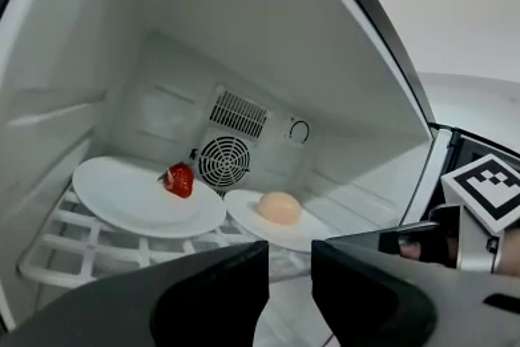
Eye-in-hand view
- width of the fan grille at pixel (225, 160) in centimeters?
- Around 7.6 centimetres.
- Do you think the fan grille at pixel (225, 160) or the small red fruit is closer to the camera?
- The small red fruit.
